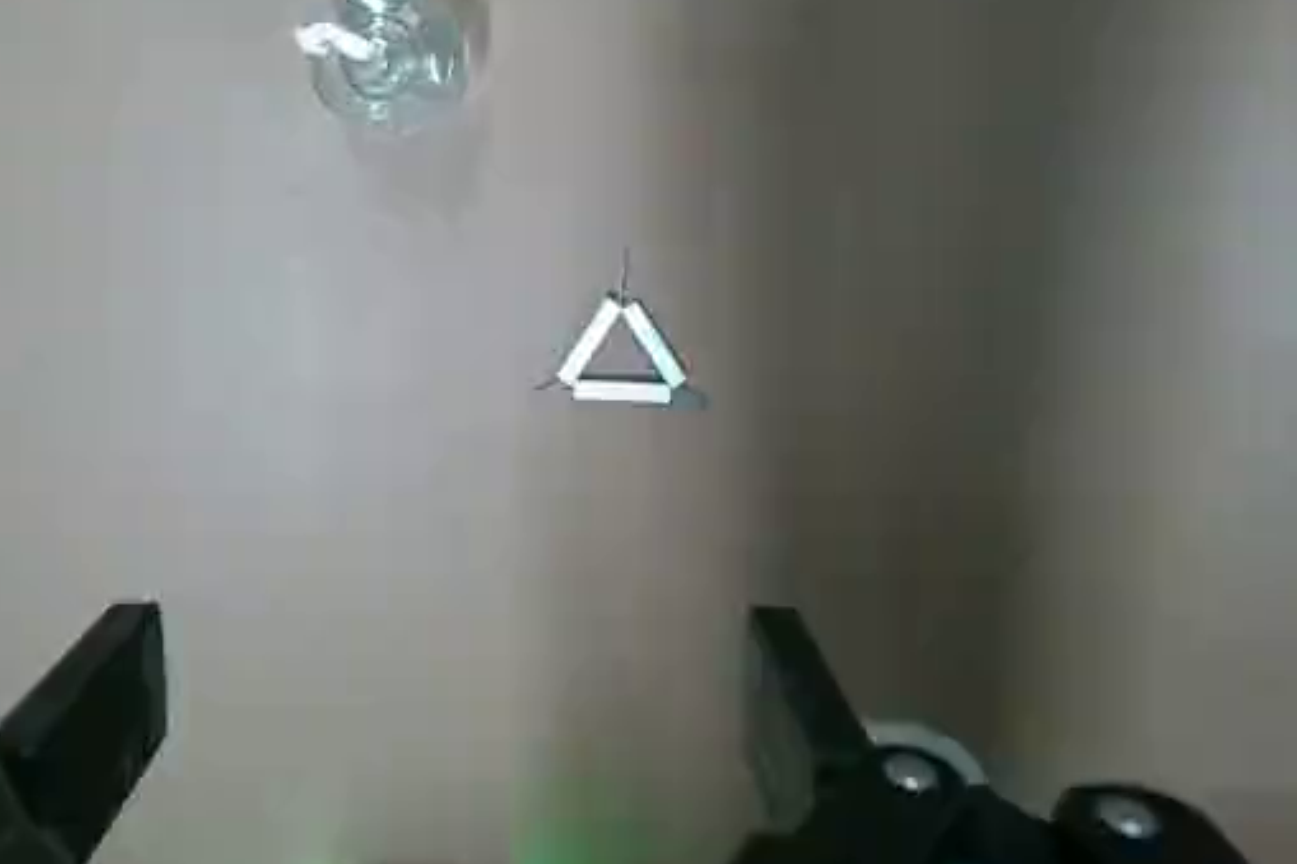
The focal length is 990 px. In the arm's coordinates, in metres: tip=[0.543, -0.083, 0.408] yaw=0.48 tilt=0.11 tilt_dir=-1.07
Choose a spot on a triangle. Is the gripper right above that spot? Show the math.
Triangle: pixel (620, 355)
Going straight down, the gripper lands at: (509, 218)
Error right in the image: about 0.064 m
Error up in the image: about -0.082 m
Image right, in the arm's axes = (cos(yaw), sin(yaw)) = (cos(0.48), sin(0.48)) = (0.887, 0.462)
Image up, in the arm's axes = (-sin(yaw), cos(yaw)) = (-0.462, 0.887)
Move = error right * image right + error up * image up = 0.064 * (0.887, 0.462) + (-0.082) * (-0.462, 0.887) = (0.095, -0.043) m
Goal = tip + move = (0.543, -0.083) + (0.095, -0.043) = (0.638, -0.126) m
Distance to move = sqrt(0.095^2 + (-0.043)^2) = 0.104 m
Lined up (within 0.02 m)? 0.104 >= 0.02, so no
